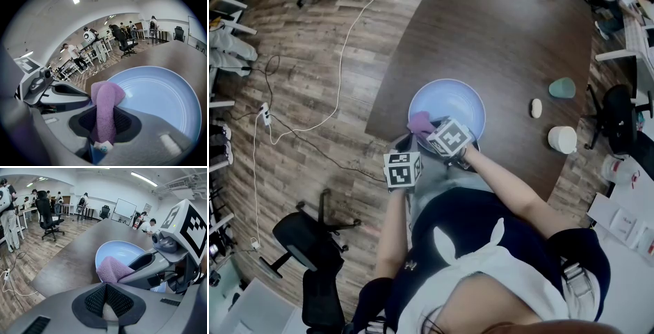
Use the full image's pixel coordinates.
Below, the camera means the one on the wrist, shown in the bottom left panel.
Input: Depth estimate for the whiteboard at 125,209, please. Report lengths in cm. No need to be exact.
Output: ~324 cm
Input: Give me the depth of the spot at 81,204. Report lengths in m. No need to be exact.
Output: ~3.00 m
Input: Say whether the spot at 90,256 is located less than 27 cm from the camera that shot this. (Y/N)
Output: Y
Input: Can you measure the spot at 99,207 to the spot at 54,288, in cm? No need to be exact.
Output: ~469 cm
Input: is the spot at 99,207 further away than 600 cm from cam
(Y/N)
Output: N
